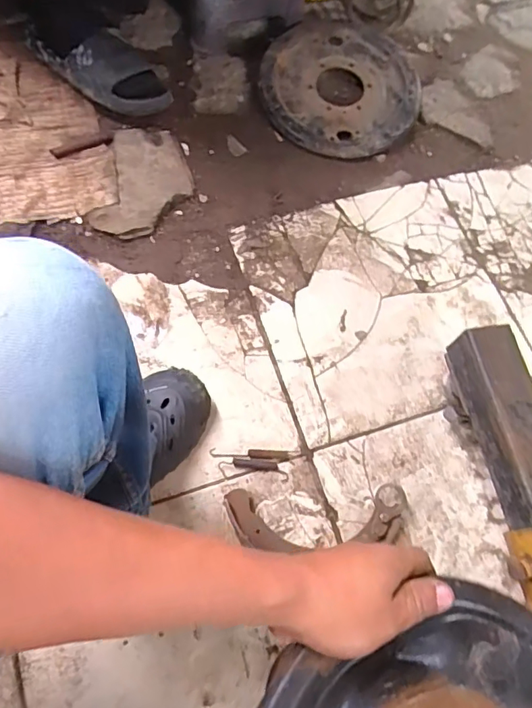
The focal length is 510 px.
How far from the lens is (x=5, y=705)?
56.3 cm

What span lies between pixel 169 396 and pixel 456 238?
0.56 metres

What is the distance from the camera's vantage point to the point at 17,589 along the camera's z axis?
8.95 inches

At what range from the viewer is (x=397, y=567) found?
1.096ft

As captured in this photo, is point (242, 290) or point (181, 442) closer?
point (181, 442)

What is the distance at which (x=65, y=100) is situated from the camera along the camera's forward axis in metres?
0.87

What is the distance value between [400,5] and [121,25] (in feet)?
1.74

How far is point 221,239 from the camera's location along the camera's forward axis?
840 mm

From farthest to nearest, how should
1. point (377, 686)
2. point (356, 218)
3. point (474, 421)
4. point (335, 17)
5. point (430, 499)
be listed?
point (335, 17)
point (356, 218)
point (430, 499)
point (474, 421)
point (377, 686)

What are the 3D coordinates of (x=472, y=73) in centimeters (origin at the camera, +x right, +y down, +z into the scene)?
(40.4, -55.1, 99.7)

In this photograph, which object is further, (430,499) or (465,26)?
(465,26)

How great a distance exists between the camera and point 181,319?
77.0cm

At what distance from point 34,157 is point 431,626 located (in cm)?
86.0

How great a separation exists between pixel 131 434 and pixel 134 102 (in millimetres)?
653

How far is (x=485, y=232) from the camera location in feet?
2.88

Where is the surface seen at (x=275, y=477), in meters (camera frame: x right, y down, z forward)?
(0.013, 0.167, 0.688)

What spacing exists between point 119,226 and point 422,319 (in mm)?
502

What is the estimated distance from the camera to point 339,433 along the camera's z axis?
722 mm

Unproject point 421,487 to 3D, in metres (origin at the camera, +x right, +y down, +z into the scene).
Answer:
(0.213, 0.183, 0.697)

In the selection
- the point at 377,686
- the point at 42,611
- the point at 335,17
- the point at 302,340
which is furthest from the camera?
the point at 335,17

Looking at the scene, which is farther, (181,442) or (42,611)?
(181,442)

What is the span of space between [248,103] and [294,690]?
91.5 centimetres

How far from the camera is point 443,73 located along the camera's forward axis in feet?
3.21
